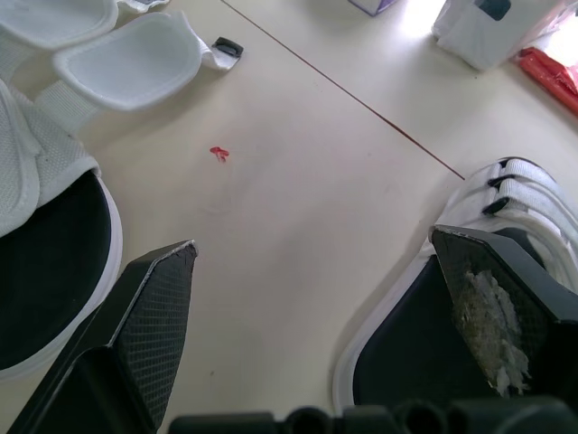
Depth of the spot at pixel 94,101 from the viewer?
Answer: 0.188 meters.
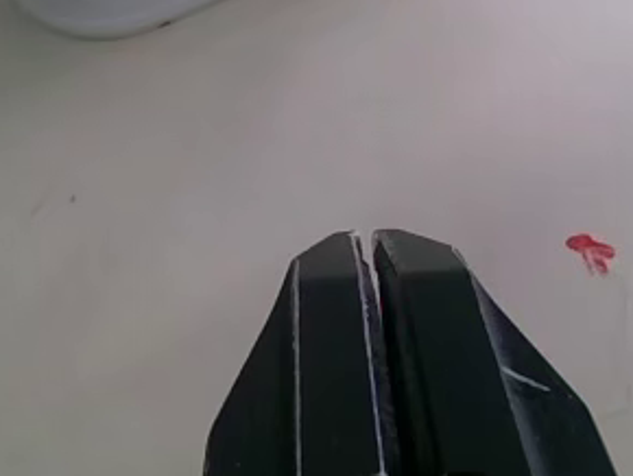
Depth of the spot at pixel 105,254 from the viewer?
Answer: 0.230 meters.
